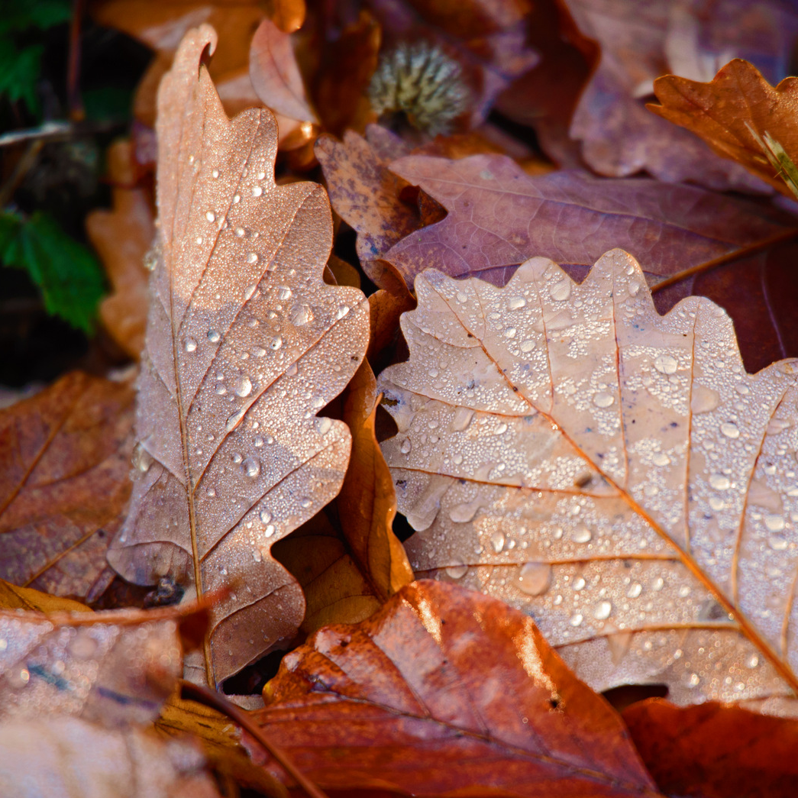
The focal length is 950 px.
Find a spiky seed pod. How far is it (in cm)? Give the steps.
Pixel: (419, 87)
Endpoints: (376, 66), (466, 109)
Apparent span = √((466 − 376)² + (109 − 66)²) = 100 px
Real span ≈ 2.1 cm
Depth = focal length × real span ÷ apparent span = 950 × 2.1 ÷ 100 = 19.9 cm
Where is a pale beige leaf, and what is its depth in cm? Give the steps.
Pixel: (236, 368)
Endpoints: (207, 26), (236, 670)
Apparent span = √((236 − 207)² + (670 − 26)²) = 645 px
Real span ≈ 10.0 cm
Depth = focal length × real span ÷ apparent span = 950 × 10.0 ÷ 645 = 14.7 cm
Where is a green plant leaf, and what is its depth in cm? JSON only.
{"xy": [46, 264], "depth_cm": 20.9}
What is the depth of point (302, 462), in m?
0.139
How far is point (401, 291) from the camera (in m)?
0.157
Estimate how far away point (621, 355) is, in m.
0.140
